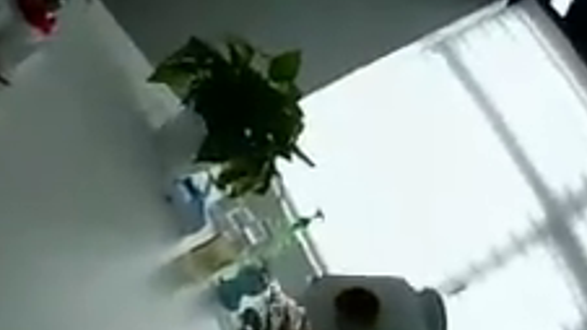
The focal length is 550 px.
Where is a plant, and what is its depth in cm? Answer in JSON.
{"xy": [242, 89], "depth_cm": 117.9}
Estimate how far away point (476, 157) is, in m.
2.535
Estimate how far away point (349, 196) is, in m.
2.591
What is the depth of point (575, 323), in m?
2.236
